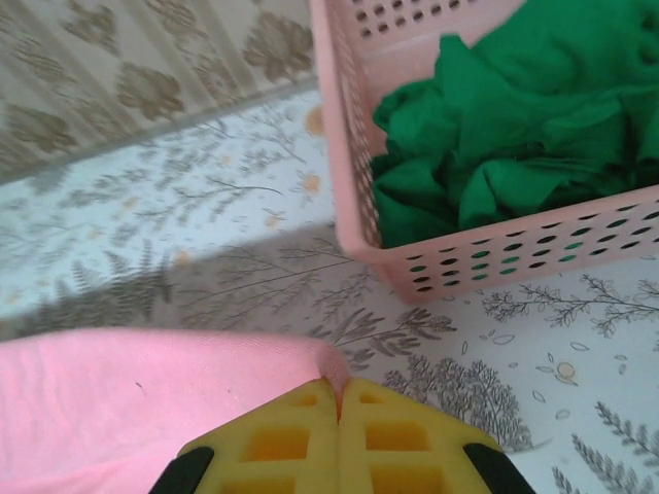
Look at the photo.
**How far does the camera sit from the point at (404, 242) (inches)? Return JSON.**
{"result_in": 8.5}

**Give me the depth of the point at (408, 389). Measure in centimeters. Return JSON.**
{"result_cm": 22.0}

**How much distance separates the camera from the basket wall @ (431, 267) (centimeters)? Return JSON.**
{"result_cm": 19.2}

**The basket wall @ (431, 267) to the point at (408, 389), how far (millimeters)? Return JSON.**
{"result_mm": 74}

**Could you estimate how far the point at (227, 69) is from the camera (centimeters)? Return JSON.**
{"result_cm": 38.2}

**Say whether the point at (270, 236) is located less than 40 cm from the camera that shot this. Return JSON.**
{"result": true}

